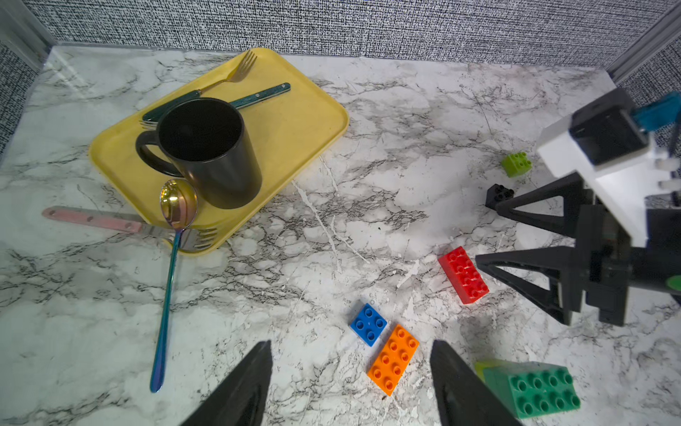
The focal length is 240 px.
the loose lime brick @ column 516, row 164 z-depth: 38.6 cm
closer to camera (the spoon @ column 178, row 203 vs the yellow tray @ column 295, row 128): the spoon
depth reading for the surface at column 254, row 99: 36.6 cm
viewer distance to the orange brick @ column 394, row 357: 26.6 cm
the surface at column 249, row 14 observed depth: 38.5 cm
